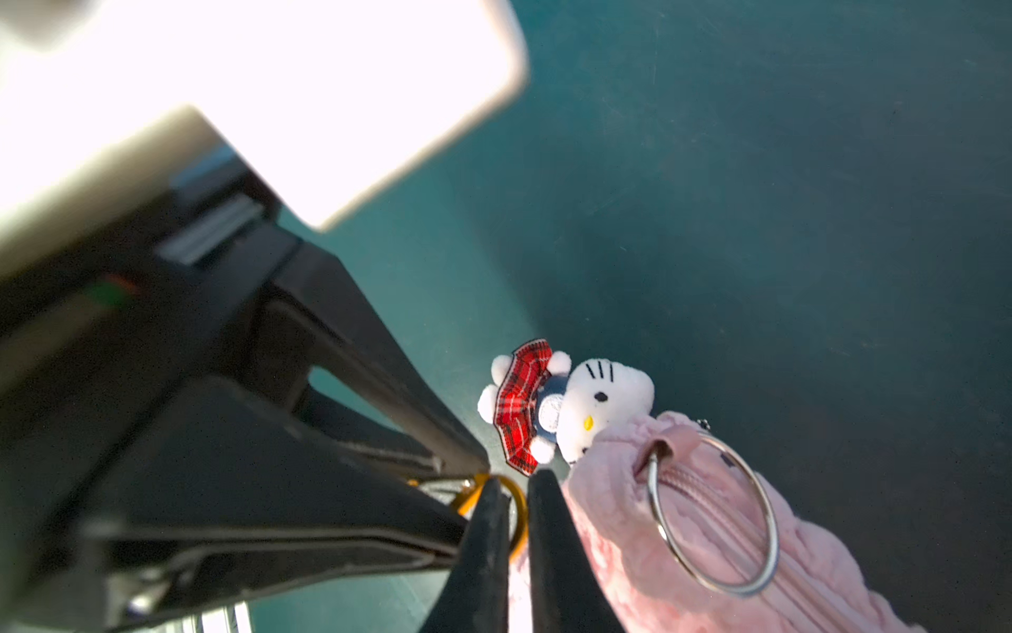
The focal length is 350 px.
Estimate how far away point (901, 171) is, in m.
0.189
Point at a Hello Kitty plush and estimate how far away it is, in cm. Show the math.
Position in the image: (546, 405)
Edges: (498, 431), (616, 362)
Span in pixels = √((616 − 498)² + (431 − 362)²) = 137 px
Physical span ≈ 6.7 cm
Distance from the camera = focal length × physical span ÷ span in pixels = 350 × 6.7 ÷ 137 = 17.1 cm
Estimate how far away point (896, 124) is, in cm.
19.6
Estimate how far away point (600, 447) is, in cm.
14.1
